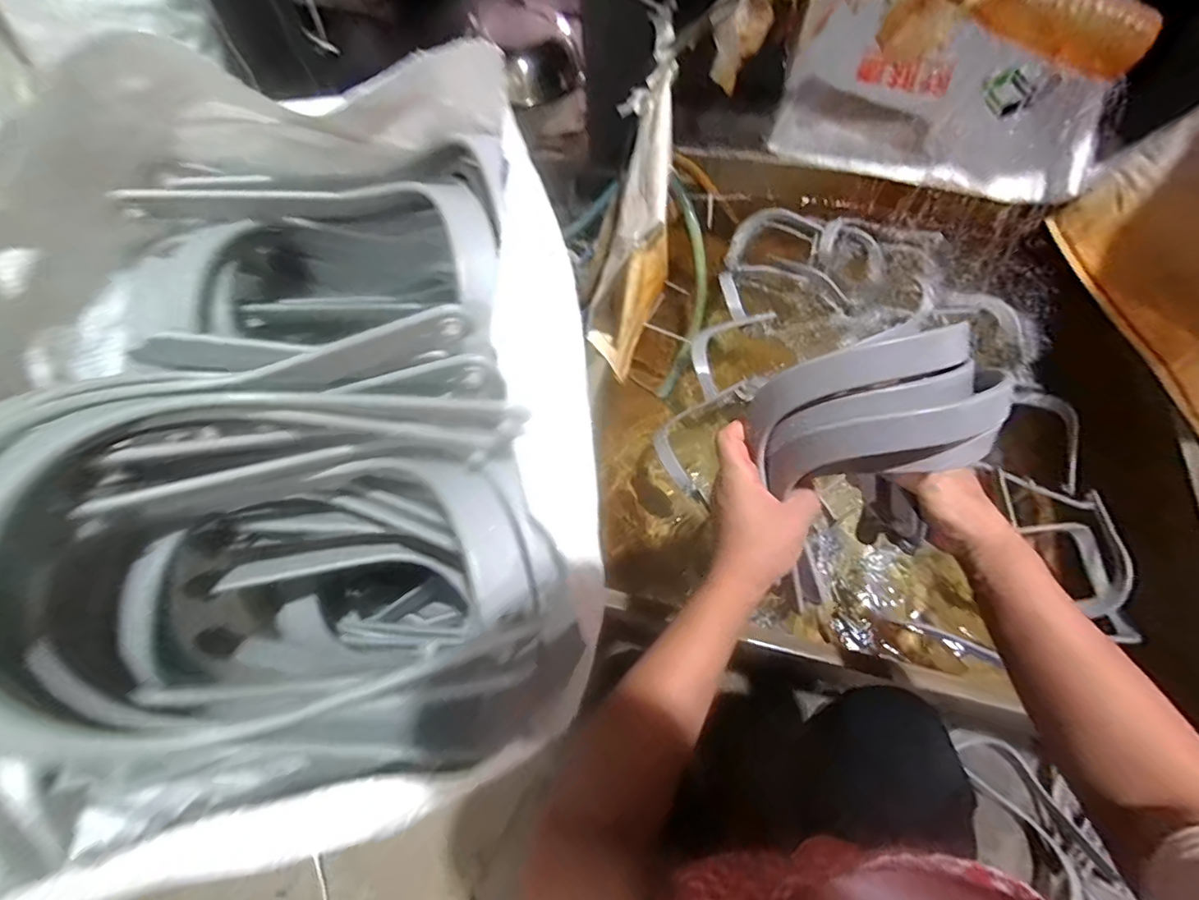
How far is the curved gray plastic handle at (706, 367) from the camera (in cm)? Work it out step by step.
Endpoints: (771, 312), (705, 400)
Real size ~ 19.9 cm
Size in the image = sqrt((771 - 705)**2 + (400 - 312)**2) = 110 px
Focal length ~ 510 px
Depth = focal length * real size / size in the image = 510 * 19.9 / 110 = 92.3 cm
